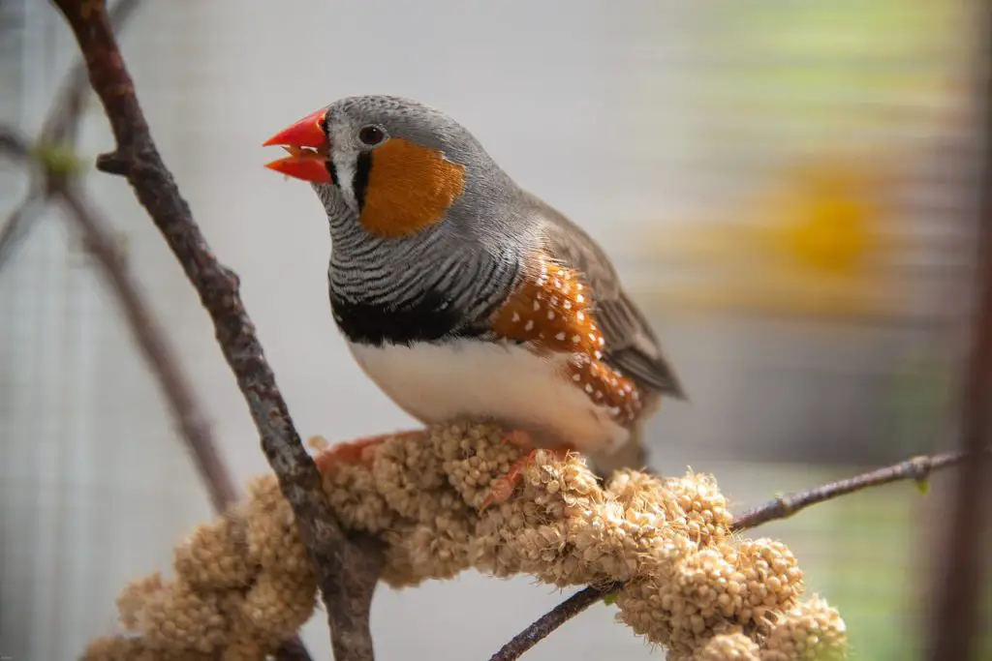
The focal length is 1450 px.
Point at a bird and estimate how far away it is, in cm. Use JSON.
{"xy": [474, 287], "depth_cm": 24.5}
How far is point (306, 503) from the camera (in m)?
0.236
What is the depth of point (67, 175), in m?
0.319
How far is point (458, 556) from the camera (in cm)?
23.3
